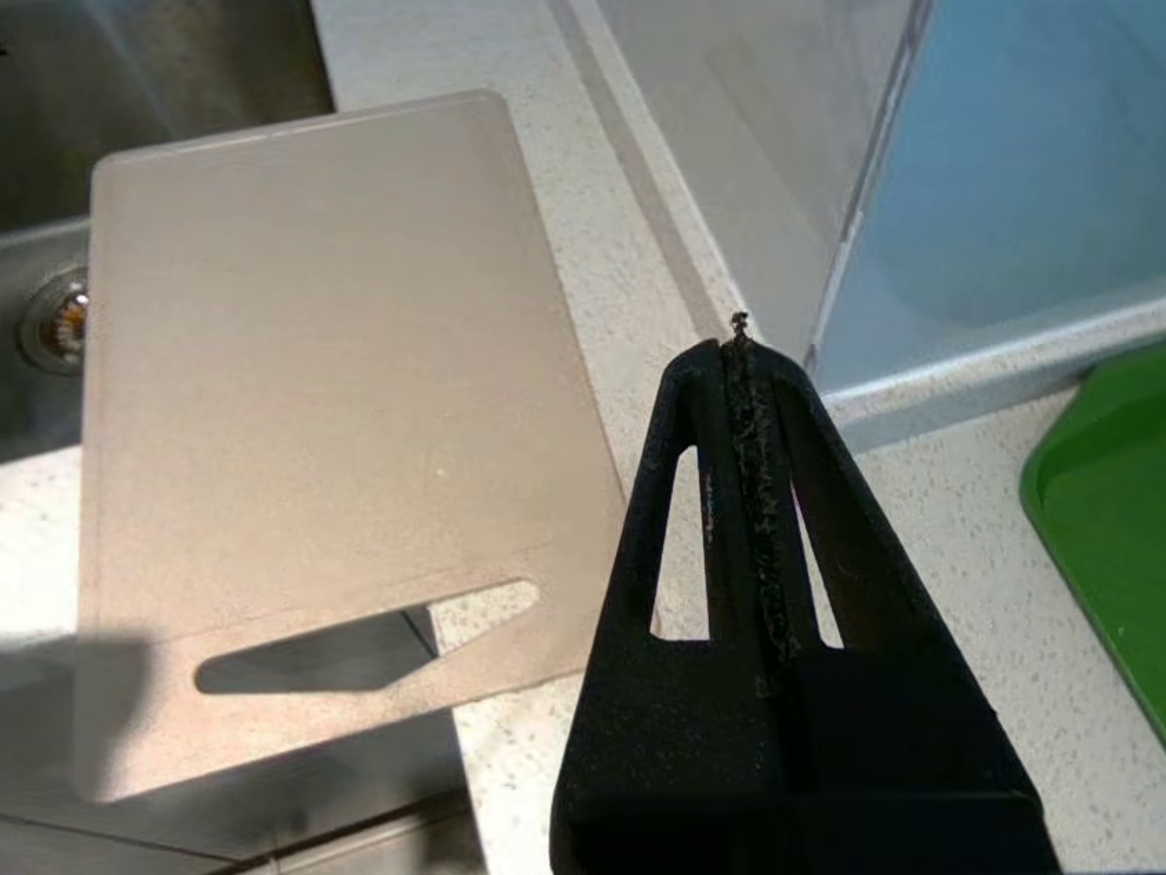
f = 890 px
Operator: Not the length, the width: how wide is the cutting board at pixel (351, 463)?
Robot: around 25.2 centimetres
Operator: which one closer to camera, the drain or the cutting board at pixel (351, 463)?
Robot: the cutting board
